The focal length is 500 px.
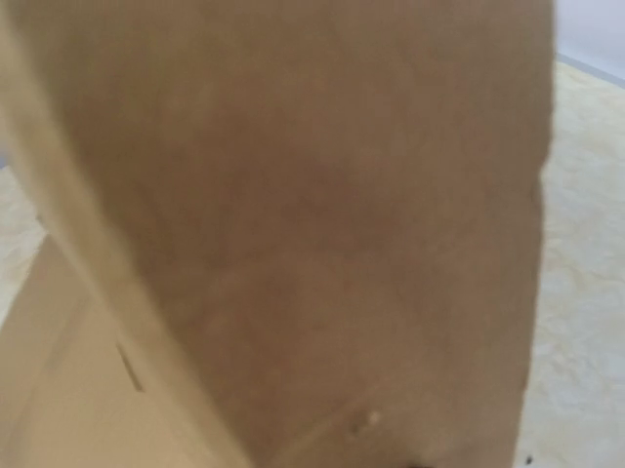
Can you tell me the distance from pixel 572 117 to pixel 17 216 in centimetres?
59.3

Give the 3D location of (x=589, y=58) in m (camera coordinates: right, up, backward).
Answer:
(0.315, 0.197, -0.495)

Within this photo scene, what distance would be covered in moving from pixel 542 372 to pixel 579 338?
0.037m

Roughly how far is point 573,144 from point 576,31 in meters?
0.176

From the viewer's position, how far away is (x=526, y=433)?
27.5 cm

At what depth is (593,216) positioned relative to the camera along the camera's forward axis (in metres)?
0.360

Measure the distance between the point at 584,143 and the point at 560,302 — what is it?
6.71 inches

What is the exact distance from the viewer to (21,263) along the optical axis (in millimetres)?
465

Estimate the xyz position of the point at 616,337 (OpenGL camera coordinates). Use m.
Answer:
(0.207, -0.069, -0.298)

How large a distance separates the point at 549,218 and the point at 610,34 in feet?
0.838

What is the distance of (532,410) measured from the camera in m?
0.283

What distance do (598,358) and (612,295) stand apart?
5.1 centimetres

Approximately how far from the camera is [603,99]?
43.8 cm

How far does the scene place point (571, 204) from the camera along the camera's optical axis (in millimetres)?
372

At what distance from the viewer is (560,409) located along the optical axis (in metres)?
0.279

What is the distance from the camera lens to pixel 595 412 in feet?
0.893

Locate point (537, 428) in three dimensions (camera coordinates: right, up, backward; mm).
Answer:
(140, -118, -276)

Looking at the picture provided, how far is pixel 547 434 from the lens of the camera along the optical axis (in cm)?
27.2
